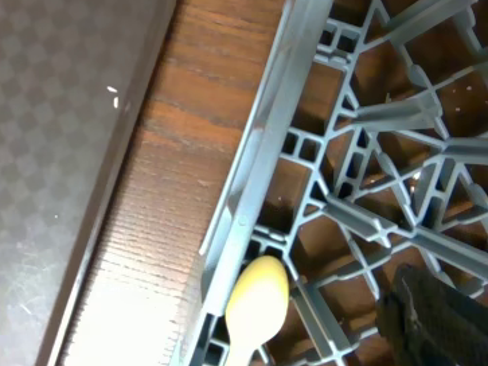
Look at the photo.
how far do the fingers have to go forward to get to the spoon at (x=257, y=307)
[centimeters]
11.1 centimeters in the pointing direction.
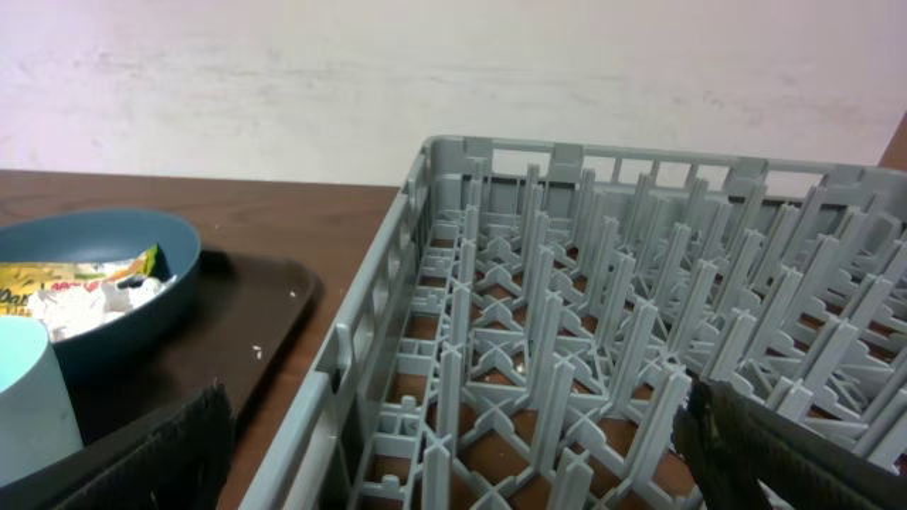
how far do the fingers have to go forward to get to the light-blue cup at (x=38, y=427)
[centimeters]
9.0 centimeters in the pointing direction.
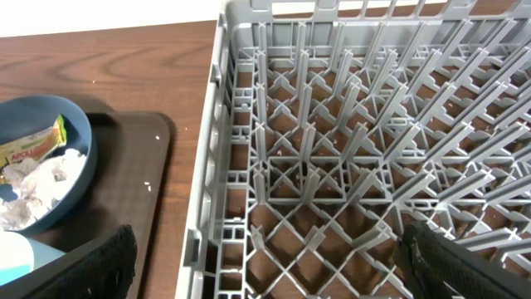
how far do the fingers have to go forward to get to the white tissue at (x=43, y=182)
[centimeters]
20.6 centimeters in the pointing direction.
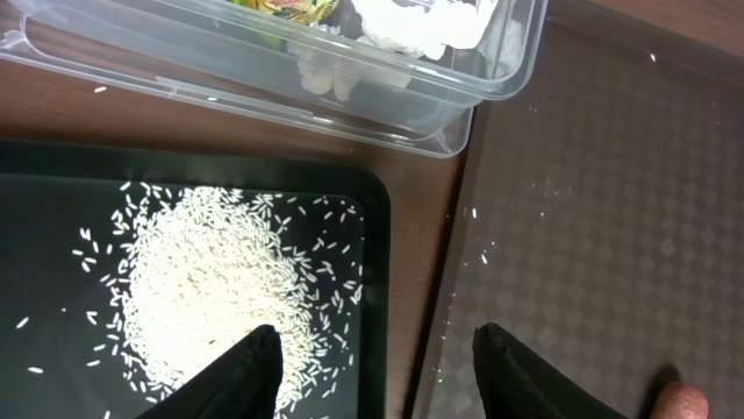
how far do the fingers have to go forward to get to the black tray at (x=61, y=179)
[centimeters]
14.5 centimeters in the pointing direction.
